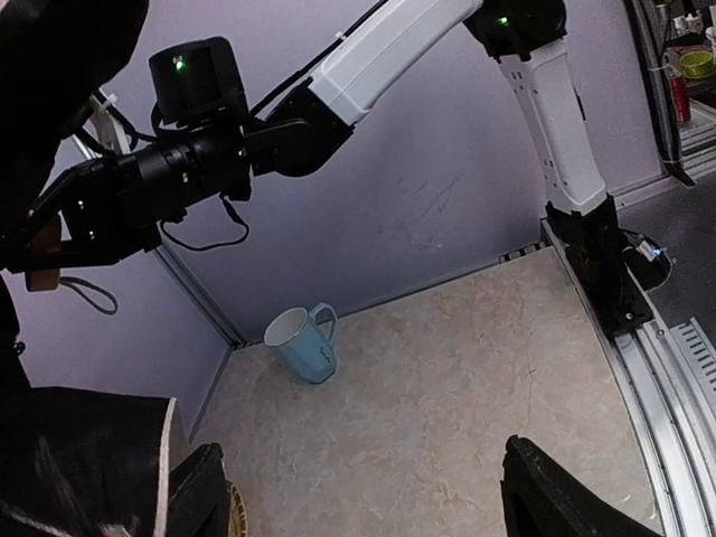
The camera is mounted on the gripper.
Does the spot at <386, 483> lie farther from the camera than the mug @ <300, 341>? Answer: No
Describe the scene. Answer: A light blue mug sits on a beige, mottled work surface near the corner of two plain greyish-purple walls. A robot arm with white and black sections is mounted on a metal rail at the right and reaches across the top of the view. Dark gripper parts show at the bottom edge, and a few small items, including a yellow-green bowl-like object, are visible at the upper right.
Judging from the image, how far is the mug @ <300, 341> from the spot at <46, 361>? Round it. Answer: 42 cm
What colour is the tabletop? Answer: Beige
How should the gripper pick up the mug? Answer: Grasp it gently by the handle or around the body, keeping it steady so it doesn't slip or tip.
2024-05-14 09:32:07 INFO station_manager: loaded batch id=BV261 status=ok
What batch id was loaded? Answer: BV261
